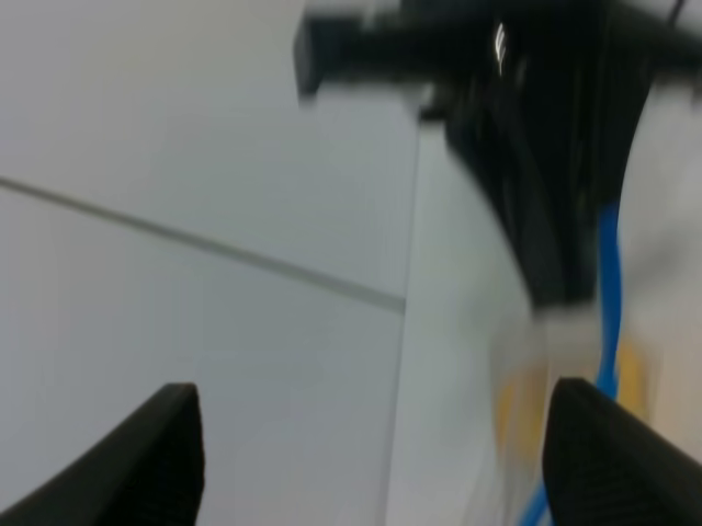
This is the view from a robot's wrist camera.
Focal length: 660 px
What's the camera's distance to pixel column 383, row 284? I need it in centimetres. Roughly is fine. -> 60 cm.
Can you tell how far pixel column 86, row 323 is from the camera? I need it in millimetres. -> 530 mm.
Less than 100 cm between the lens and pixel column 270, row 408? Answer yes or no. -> Yes.
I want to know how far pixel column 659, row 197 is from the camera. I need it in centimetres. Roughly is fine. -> 39 cm.
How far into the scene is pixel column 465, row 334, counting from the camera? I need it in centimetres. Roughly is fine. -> 49 cm.
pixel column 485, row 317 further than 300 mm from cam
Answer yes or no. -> Yes.
